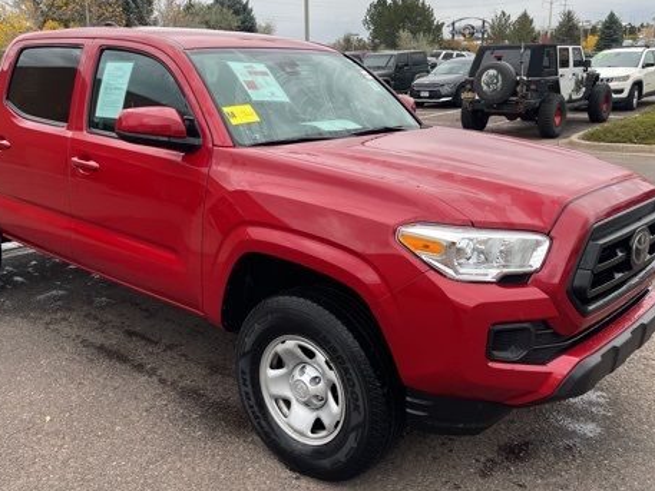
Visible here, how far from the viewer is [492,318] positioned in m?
2.45

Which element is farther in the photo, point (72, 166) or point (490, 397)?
point (72, 166)

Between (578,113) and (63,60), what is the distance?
54.4 feet

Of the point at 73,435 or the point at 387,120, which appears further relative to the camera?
the point at 387,120

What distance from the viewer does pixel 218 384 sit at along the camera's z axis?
12.7 ft

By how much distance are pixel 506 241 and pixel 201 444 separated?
1702 mm

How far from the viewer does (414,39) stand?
71.7m

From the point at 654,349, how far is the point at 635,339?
5.12 ft

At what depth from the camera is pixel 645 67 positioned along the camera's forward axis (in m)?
18.4

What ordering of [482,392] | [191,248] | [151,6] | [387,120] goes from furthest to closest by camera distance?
[151,6] → [387,120] → [191,248] → [482,392]

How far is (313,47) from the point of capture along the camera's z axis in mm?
4253

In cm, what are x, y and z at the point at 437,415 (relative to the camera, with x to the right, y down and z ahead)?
(40, 62, 264)

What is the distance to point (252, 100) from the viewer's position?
3449 mm

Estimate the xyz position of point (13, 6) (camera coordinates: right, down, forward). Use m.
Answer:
(-18.71, -14.26, 42.11)

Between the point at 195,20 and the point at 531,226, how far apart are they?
53.4 m

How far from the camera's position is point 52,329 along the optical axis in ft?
15.2

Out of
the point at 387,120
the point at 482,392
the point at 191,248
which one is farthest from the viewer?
the point at 387,120

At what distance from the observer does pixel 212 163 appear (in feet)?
10.3

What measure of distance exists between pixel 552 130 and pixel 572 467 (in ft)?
37.9

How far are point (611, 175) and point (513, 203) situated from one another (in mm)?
726

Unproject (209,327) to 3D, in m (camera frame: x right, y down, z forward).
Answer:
(-0.77, 0.53, 4.66)

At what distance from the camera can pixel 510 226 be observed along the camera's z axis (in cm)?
252
